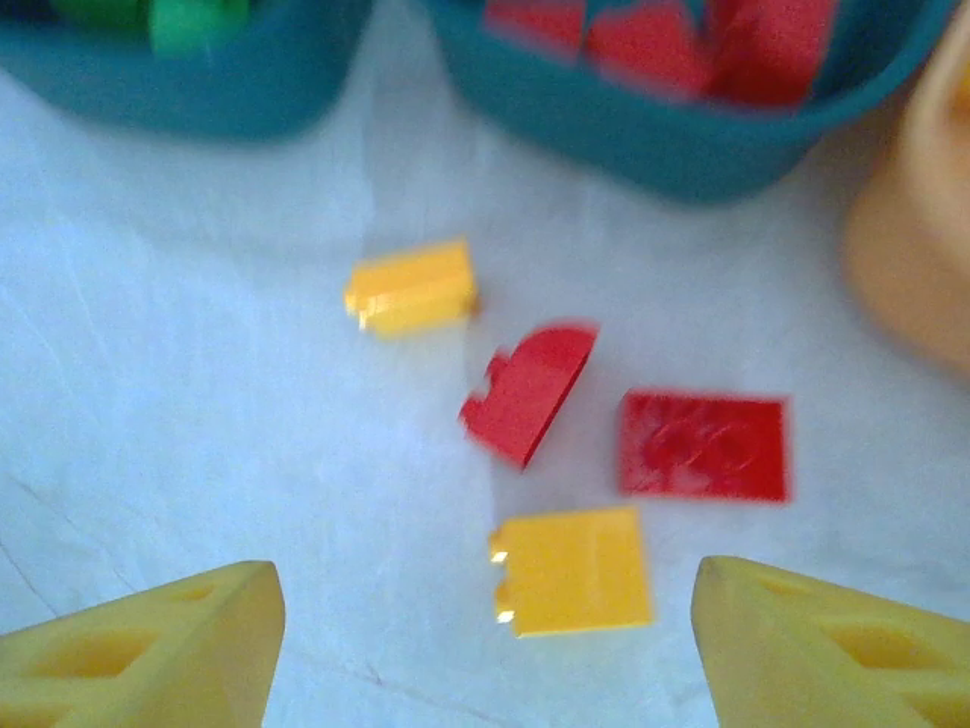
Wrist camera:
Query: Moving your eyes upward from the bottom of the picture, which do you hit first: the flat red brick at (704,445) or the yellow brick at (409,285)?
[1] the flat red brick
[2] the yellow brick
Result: [1]
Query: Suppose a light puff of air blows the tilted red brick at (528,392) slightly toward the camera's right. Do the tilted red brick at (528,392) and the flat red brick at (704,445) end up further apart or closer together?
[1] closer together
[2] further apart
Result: [1]
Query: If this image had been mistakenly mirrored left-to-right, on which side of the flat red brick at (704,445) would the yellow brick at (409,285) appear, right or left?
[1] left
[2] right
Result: [2]
